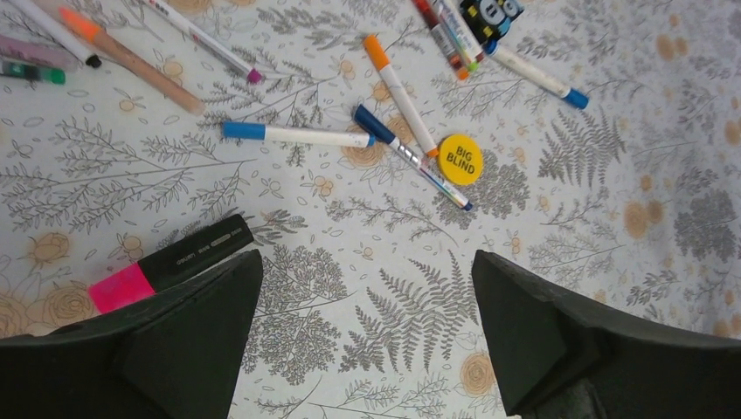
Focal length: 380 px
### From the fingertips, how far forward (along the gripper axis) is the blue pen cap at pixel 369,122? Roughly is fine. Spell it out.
nineteen centimetres

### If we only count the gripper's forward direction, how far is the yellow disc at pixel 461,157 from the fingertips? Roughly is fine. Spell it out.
nineteen centimetres

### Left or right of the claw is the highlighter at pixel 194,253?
left

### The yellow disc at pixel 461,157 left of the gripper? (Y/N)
N

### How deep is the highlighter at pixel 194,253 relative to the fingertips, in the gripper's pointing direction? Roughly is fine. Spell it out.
six centimetres

